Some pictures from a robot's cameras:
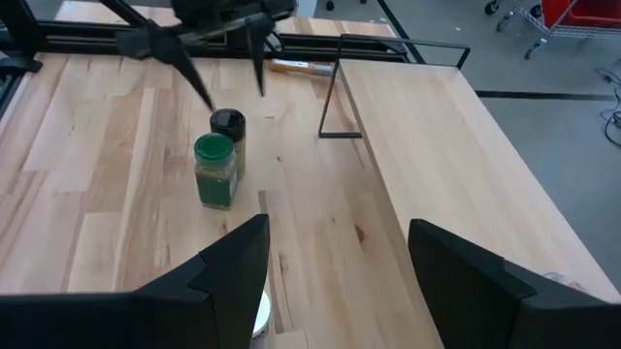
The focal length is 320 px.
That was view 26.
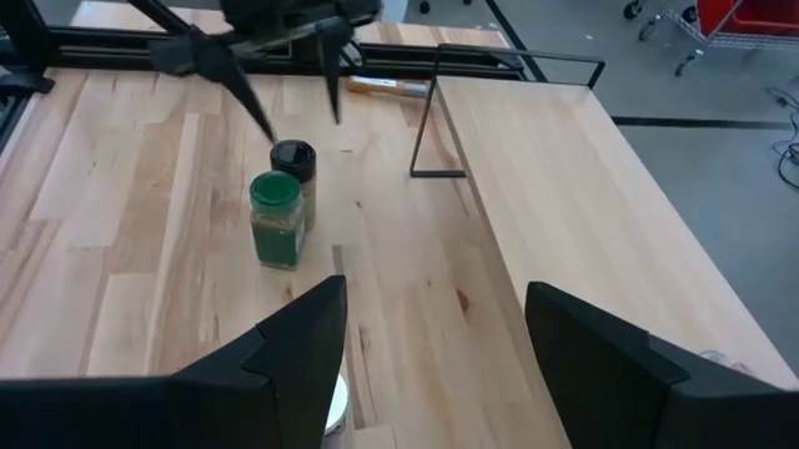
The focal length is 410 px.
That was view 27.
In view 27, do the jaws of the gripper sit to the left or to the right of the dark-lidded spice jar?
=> right
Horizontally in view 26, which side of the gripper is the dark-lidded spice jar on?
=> left
